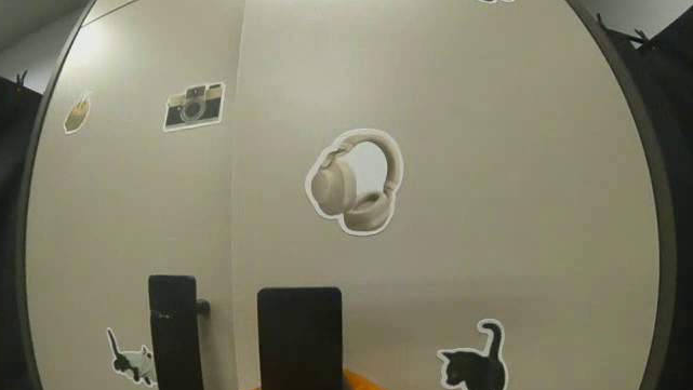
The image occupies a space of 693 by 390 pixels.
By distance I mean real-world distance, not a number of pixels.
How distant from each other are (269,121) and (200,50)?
12.3 centimetres

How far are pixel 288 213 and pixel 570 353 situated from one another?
176mm

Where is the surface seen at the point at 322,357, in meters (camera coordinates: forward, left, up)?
(0.107, 0.007, -0.063)

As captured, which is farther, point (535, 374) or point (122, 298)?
point (122, 298)

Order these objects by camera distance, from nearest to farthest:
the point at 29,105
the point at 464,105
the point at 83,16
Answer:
the point at 464,105 < the point at 83,16 < the point at 29,105

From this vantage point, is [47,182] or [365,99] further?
[47,182]

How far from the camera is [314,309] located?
0.113 metres

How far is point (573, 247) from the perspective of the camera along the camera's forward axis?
0.501 feet

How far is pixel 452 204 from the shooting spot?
0.547 feet

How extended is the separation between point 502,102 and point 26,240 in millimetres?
409

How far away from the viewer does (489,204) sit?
16.5cm

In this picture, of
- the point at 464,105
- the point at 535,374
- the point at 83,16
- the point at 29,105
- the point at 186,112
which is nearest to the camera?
the point at 535,374

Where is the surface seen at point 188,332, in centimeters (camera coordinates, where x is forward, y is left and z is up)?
(15.3, 8.2, -8.0)

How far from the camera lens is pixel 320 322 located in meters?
0.111

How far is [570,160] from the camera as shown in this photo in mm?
166

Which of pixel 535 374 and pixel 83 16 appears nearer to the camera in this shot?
pixel 535 374

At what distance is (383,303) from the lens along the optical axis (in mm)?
158

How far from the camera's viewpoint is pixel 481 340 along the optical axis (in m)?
0.147

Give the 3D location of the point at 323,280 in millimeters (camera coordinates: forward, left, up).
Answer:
(165, 11, -47)

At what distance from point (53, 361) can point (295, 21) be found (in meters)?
0.385

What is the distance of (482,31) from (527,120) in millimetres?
78

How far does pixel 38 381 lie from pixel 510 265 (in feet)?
1.392

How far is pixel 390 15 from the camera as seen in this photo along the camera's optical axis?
20.6 cm
